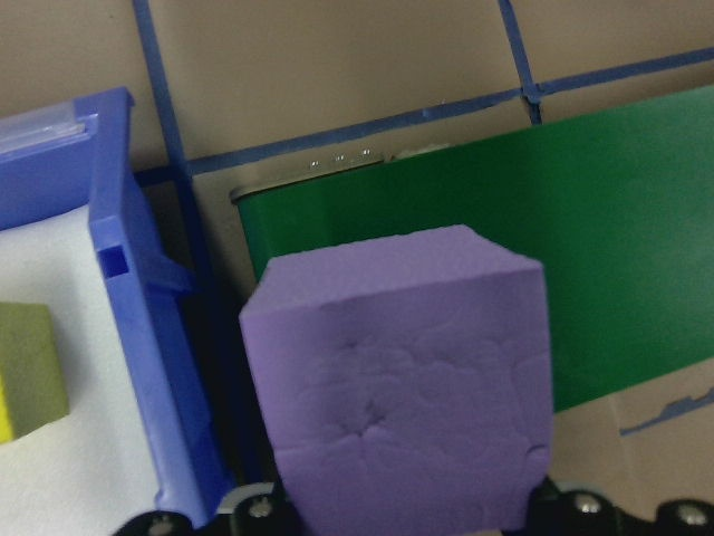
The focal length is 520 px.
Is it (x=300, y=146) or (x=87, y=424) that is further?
(x=300, y=146)

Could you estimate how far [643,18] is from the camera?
376 mm

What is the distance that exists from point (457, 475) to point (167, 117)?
29.2cm

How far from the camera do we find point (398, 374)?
10.5 centimetres

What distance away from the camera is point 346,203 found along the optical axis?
26.3 centimetres

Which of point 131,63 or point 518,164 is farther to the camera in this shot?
point 131,63

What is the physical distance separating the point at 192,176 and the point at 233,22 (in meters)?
0.106

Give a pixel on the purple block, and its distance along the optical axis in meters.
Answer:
[402,370], 0.105 meters

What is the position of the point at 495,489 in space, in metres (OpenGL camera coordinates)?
(0.029, -0.048, -0.112)

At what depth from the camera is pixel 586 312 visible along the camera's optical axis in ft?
0.902

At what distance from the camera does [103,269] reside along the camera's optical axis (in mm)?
180

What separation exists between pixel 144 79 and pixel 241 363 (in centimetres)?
18.9

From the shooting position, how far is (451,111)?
0.350m

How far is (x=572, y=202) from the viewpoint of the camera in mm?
279

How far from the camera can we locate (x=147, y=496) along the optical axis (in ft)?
0.896

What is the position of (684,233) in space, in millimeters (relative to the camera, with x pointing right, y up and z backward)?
(180, 19, -287)

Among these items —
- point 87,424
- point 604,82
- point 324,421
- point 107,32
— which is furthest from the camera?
point 604,82
